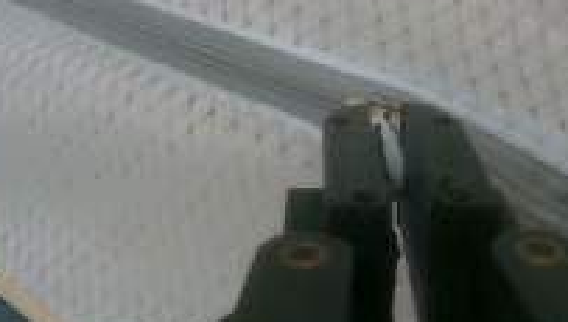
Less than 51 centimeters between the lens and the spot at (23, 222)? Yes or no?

Yes

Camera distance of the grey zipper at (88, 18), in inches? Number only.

8.5

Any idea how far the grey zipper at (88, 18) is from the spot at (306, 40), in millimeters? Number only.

86

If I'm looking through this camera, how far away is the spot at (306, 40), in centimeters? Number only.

17.8

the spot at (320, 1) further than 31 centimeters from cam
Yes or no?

No

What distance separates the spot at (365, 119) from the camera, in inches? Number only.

4.3

